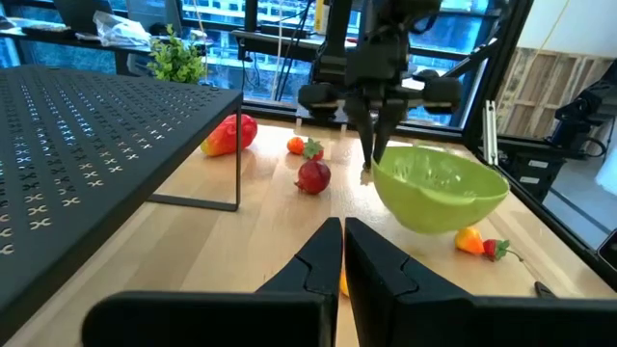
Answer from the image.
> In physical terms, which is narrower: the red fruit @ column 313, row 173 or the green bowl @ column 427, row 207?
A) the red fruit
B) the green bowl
A)
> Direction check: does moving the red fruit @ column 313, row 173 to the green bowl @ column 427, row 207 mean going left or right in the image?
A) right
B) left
A)
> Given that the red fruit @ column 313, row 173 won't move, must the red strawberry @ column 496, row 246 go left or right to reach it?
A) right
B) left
B)
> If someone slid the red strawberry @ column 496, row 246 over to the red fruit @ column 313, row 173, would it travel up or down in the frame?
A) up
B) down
A)
